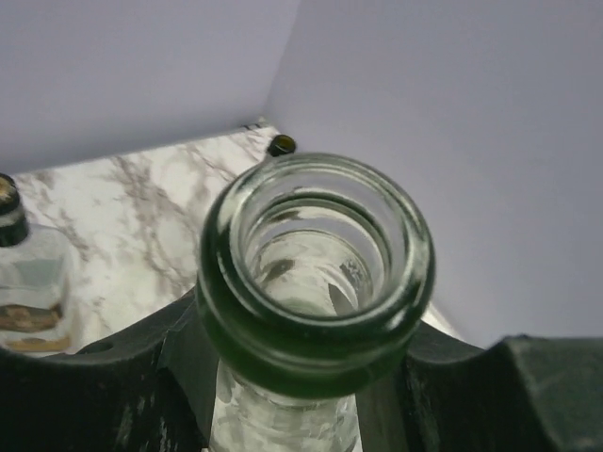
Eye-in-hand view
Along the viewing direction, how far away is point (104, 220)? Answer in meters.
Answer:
0.569 meters.
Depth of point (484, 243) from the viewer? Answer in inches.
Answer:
24.2 inches.
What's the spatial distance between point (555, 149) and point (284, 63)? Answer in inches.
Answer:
21.6 inches.
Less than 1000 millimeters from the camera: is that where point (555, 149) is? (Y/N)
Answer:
Y.
